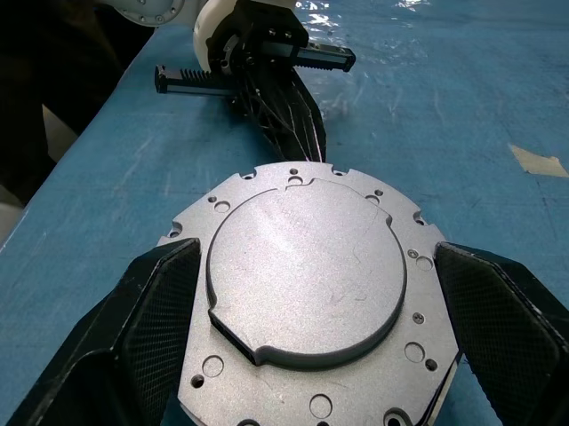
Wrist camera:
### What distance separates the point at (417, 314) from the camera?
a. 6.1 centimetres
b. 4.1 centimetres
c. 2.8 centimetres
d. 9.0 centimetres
d.

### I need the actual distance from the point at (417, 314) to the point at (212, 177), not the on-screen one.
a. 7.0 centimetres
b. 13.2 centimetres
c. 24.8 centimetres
b.

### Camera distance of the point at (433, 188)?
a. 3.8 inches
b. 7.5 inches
b.

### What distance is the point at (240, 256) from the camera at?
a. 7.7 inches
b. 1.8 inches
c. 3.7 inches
c.

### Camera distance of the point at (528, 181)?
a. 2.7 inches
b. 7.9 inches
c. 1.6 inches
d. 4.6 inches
b.

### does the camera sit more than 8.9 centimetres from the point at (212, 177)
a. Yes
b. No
a.

